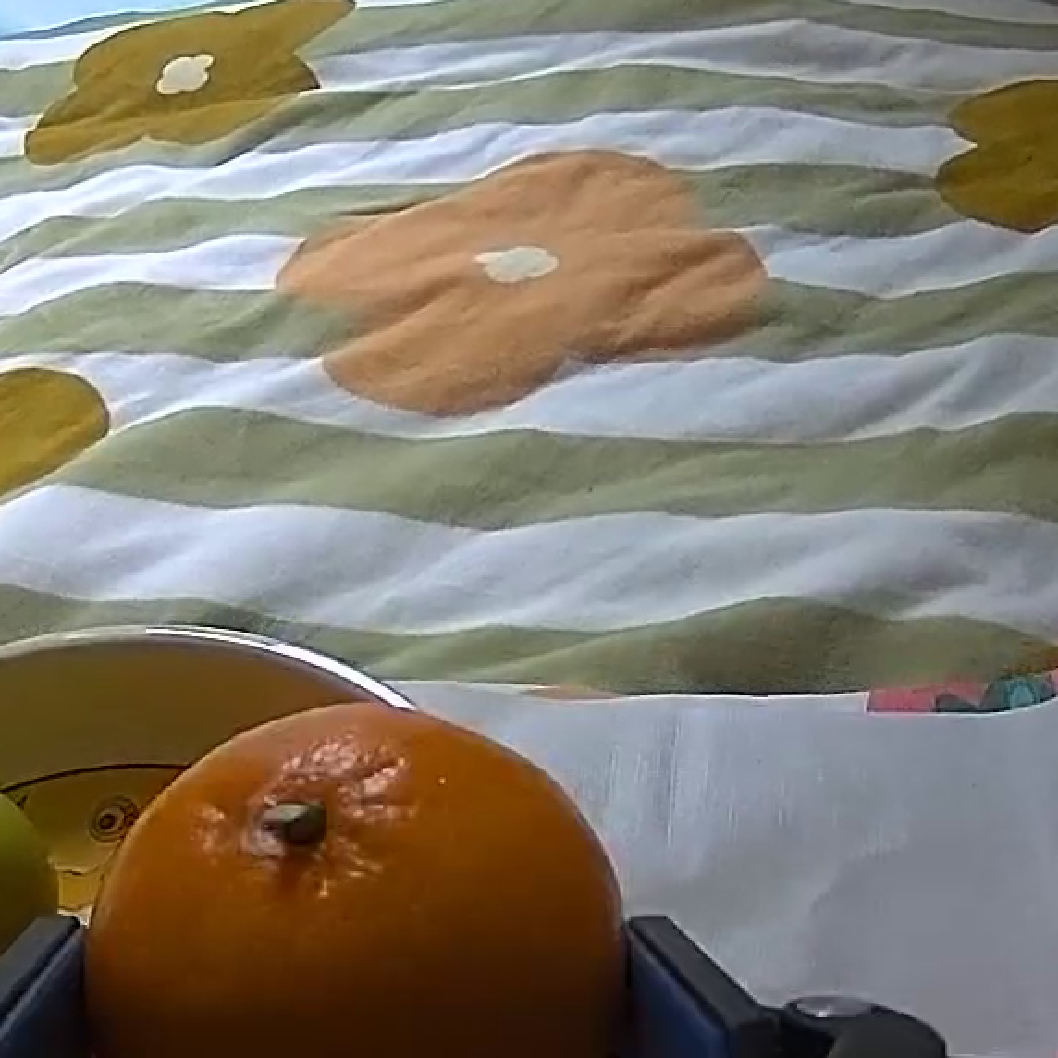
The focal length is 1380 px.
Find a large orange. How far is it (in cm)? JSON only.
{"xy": [359, 934], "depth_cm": 11.8}
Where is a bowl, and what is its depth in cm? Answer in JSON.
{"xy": [82, 725], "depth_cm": 31.1}
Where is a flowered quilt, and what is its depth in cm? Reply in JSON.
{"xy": [770, 317], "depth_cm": 72.0}
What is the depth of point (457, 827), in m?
0.124
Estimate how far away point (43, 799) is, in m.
0.311
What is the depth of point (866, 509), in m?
0.591
